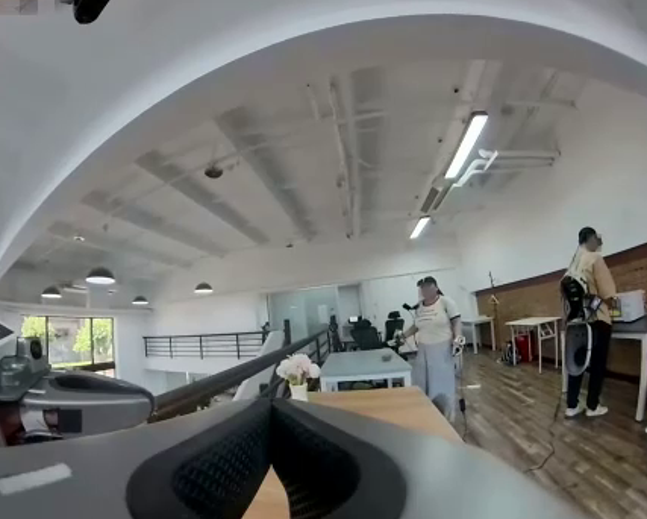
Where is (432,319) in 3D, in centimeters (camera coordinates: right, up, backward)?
(113.0, -58.5, -227.5)

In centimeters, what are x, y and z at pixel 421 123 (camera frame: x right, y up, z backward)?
(134.0, 177.2, -283.2)

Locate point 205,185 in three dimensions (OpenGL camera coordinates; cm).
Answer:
(-203.4, 135.6, -364.4)

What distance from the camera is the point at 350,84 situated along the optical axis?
7.041 ft

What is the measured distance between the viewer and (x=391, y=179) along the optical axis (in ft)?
13.529

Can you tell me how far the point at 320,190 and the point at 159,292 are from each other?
605.3 centimetres

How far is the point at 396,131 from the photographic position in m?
2.955

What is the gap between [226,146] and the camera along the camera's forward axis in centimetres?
280.4

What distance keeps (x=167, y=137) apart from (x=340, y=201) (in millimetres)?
4060

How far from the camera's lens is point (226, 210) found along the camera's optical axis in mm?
4565

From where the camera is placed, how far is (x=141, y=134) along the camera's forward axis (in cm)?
82.9

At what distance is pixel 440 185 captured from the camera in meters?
3.237

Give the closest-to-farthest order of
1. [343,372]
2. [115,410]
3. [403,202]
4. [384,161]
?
1. [115,410]
2. [343,372]
3. [384,161]
4. [403,202]

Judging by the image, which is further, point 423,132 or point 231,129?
point 423,132

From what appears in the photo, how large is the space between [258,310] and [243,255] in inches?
65.67

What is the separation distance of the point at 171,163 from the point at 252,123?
1.391 meters

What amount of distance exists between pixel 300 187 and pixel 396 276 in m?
3.680

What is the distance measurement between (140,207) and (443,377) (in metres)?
5.486

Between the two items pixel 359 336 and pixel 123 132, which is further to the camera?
pixel 359 336

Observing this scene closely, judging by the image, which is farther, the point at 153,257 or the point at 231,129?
the point at 153,257

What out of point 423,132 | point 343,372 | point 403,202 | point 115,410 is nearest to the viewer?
point 115,410

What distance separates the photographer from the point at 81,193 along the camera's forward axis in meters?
0.984

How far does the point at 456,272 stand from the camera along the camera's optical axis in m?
5.993
